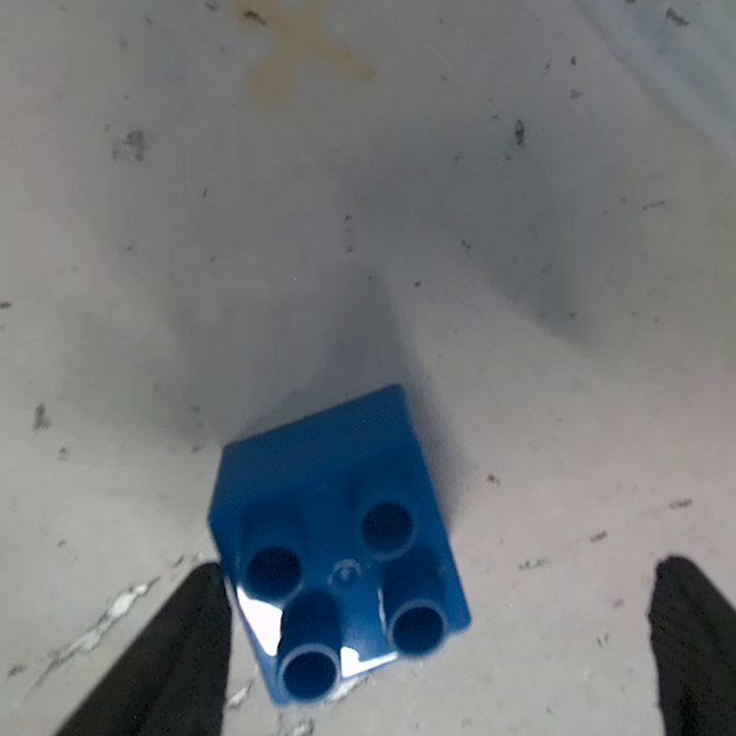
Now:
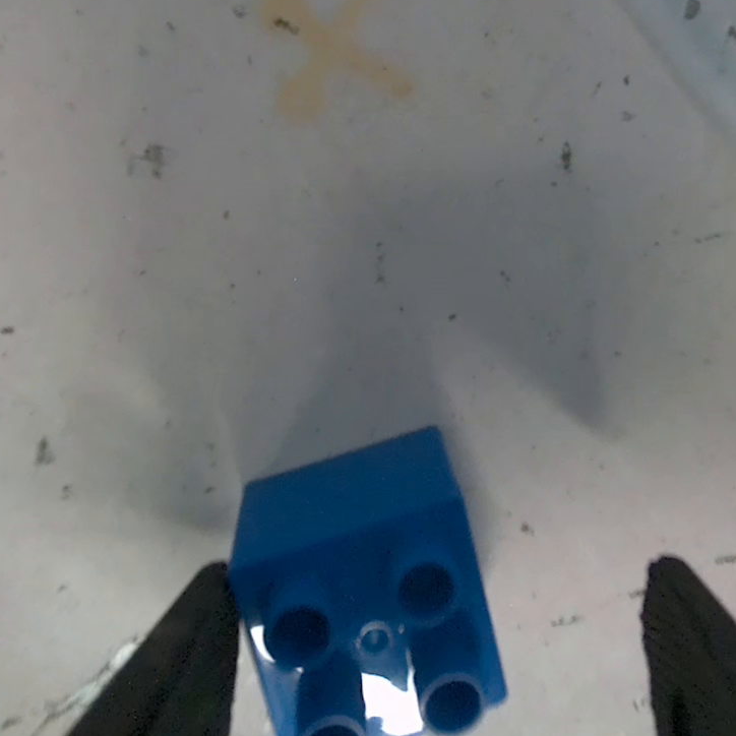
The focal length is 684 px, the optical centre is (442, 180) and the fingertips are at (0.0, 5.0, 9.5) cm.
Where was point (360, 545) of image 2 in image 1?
[327, 489]
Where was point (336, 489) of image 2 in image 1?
[312, 443]
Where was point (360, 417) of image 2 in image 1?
[332, 378]
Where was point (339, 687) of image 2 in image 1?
[313, 618]
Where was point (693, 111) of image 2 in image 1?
[636, 88]
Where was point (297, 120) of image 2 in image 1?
[268, 104]
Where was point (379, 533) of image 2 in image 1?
[344, 477]
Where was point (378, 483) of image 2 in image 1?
[345, 436]
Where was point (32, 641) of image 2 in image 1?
[35, 594]
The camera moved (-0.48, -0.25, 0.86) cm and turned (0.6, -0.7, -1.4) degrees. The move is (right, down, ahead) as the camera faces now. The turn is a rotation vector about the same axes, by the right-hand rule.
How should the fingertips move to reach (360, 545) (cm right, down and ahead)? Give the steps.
Same point in image 1: (327, 489)
Lens distortion: small
Without the rotation = (327, 489) rotated by (-0.6, 0.7, 1.4) degrees = (327, 494)
Shift in y = 494 − 545 = -51 px
Pixels from centre = 494 − 180 = 314 px
Depth = (focal length × move down − pixels from centre × move ahead) ÷ shift = (684 × (-0.25) − 314 × 0.86) ÷ (-51) = (-171 − 270.04) ÷ (-51) = -441.04 ÷ (-51) = 8.6 cm
Right of the camera ≈ -1.0 cm
Down from the camera ≈ 4.3 cm
Offset = (right, down, depth) − fingertips = (-1.0, 4.3, 8.6) − (0.0, 5.0, 9.5) = (-1.0, -0.7, -0.9) cm
Between the fingers? maybe
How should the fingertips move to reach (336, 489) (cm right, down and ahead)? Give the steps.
Same point in image 1: (312, 443)
Lens distortion: small
Without the rotation = (312, 443) rotated by (-0.6, 0.7, 1.4) degrees = (314, 447)
Shift in y = 447 − 489 = -42 px
Pixels from centre = 447 − 180 = 267 px
Depth = (focal length × move down − pixels from centre × move ahead) ÷ shift = (684 × (-0.25) − 267 × 0.86) ÷ (-42) = (-171 − 229.62) ÷ (-42) = -400.62 ÷ (-42) = 9.5 cm
Right of the camera ≈ -1.5 cm
Down from the camera ≈ 4.0 cm
Offset = (right, down, depth) − fingertips = (-1.5, 4.0, 9.5) − (0.0, 5.0, 9.5) = (-1.5, -1.0, 0.0) cm
Between the fingers? yes
